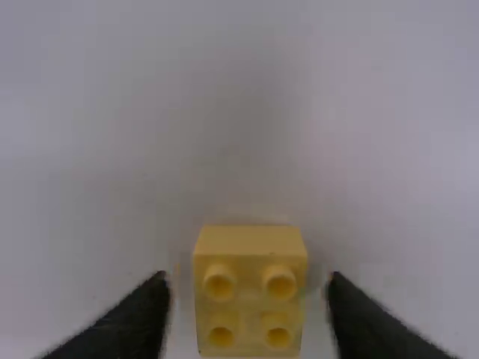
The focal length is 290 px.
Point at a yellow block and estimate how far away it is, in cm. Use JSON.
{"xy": [250, 268], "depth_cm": 7.8}
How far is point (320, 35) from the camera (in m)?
0.082
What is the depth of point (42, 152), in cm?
9.2
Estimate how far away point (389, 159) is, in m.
0.092
